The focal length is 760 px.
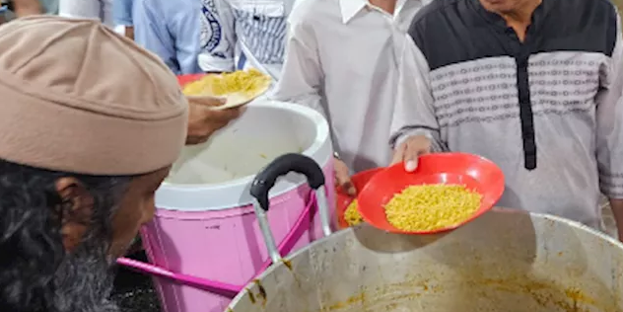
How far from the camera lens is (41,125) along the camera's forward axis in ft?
3.15

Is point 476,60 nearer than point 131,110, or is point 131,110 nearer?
point 131,110

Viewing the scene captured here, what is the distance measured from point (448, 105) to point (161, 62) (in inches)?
38.9

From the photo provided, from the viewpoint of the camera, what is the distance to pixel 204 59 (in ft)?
9.42

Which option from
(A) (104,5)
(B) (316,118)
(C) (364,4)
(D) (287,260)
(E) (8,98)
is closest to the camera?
(E) (8,98)

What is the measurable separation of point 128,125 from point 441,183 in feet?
3.01

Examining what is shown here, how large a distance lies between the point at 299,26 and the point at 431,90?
545 millimetres

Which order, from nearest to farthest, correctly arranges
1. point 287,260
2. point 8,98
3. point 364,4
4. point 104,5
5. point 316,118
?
point 8,98, point 287,260, point 316,118, point 364,4, point 104,5

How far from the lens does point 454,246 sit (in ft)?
5.73

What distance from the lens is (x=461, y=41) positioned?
1.88 metres

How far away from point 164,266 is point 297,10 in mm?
986

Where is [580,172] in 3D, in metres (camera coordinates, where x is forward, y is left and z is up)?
(1.89, -0.70, -0.04)

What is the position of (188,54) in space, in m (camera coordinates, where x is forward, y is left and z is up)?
(3.09, 0.47, 0.40)

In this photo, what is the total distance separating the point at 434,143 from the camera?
1993 millimetres

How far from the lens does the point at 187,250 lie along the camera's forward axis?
1598mm

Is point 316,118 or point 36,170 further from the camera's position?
point 316,118

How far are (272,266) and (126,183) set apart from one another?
0.50 m

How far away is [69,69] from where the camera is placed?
3.22 feet

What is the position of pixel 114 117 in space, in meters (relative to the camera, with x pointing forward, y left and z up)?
(0.98, 0.24, 0.05)

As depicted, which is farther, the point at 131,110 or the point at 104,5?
the point at 104,5

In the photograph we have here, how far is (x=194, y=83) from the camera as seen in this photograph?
2268 mm

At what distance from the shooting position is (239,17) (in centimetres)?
275

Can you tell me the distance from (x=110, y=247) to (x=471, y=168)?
0.90m
